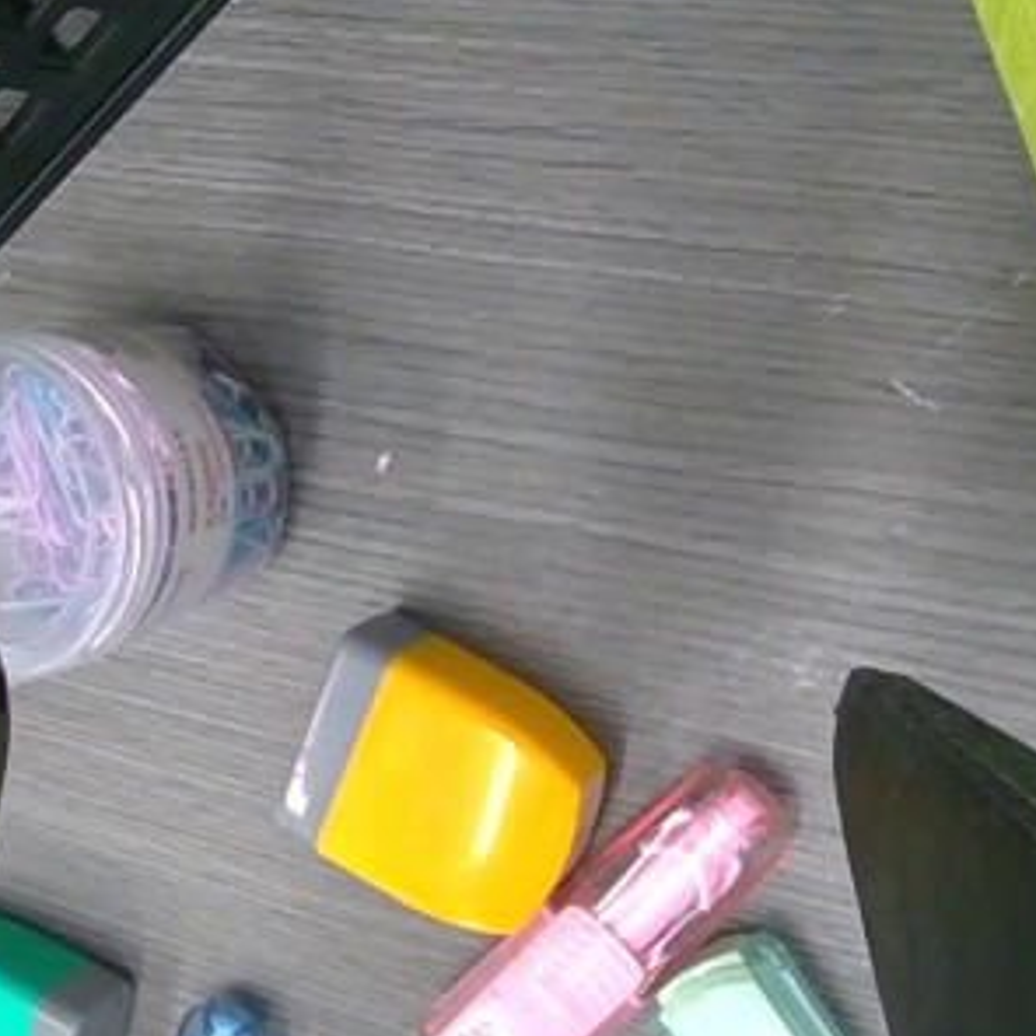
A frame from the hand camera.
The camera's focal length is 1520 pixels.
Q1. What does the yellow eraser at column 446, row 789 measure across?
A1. The true width of the yellow eraser at column 446, row 789 is 53 millimeters.

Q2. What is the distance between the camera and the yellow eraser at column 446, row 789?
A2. Judging by eye, the yellow eraser at column 446, row 789 is 264 millimeters from the camera.

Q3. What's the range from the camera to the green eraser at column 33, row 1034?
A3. Relative to the camera, the green eraser at column 33, row 1034 sits at a depth of 313 millimeters.

